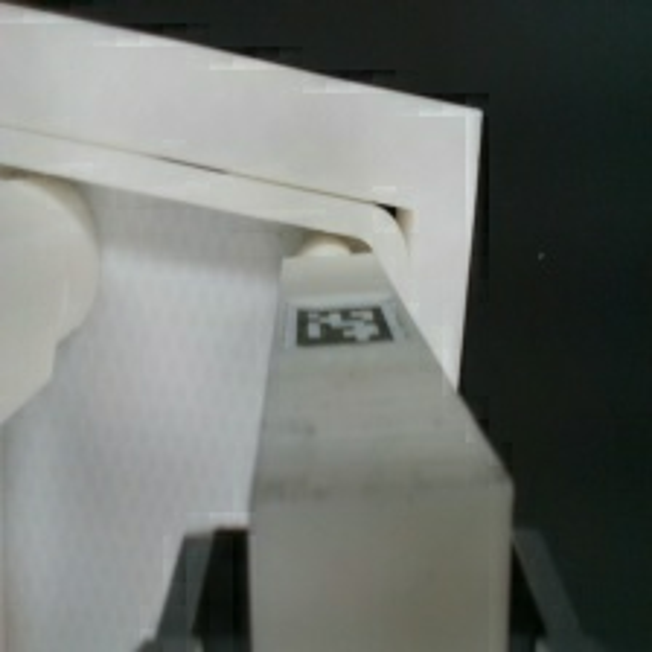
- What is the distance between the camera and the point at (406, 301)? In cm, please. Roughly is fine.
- about 15 cm
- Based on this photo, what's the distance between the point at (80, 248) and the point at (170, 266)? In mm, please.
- about 31 mm
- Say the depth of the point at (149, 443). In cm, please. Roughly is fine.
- about 19 cm
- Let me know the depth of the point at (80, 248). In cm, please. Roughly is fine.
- about 16 cm
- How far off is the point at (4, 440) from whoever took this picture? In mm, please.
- about 182 mm
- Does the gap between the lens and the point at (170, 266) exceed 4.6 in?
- yes
